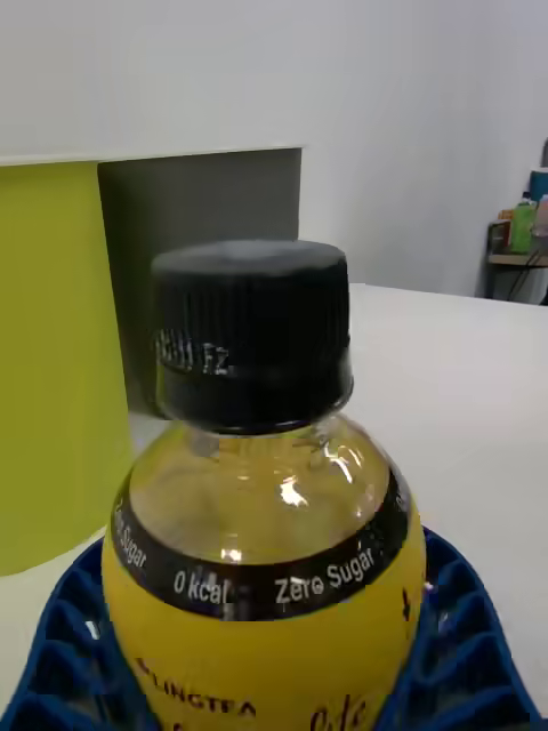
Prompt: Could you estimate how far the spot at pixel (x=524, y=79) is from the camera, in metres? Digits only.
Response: 1.382

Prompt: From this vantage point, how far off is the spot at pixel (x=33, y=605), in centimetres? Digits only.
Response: 25.6

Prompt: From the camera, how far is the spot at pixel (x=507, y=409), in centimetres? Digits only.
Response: 40.6

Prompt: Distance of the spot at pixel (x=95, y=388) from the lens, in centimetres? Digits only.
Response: 28.1

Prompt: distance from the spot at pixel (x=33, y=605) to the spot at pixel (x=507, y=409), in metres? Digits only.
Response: 0.395

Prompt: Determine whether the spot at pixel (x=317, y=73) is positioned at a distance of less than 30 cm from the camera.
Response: No

